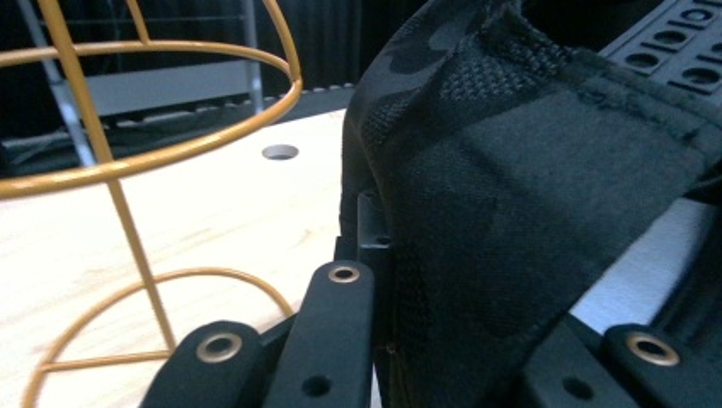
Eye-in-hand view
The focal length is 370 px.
- Estimate the extra distance from the camera to point [280, 141] compared with point [133, 274]. Use centimeters. Tell me briefly.
- Looks like 22.2 cm.
- Estimate the extra distance from the camera to point [160, 131] compared with point [263, 158]. Use centimeters. Tell me briefly.
- Looks like 144.5 cm.
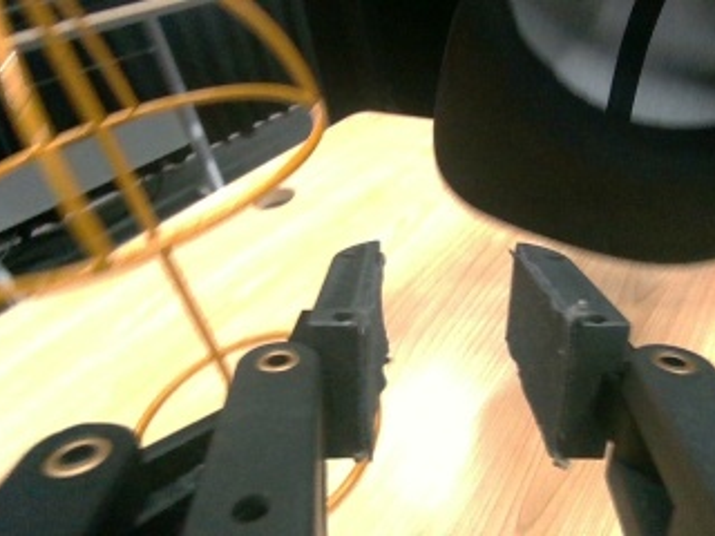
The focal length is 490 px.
- Estimate the extra distance from the camera to point [213, 135] compared with point [682, 336]. Use centimeters. Tell me briefly.
- Looks like 203.5 cm.
- Estimate the extra distance from the camera to point [336, 50] compared with point [640, 494]. Use centimeters. Tell me briefly.
- Looks like 147.7 cm.
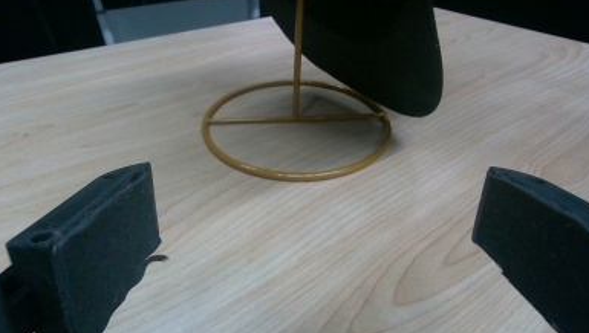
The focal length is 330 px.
- Estimate the extra distance from the camera to point [77, 61] compared with point [58, 188]. Use centimeters. Tell me briefly.
- Looks like 18.2 cm.
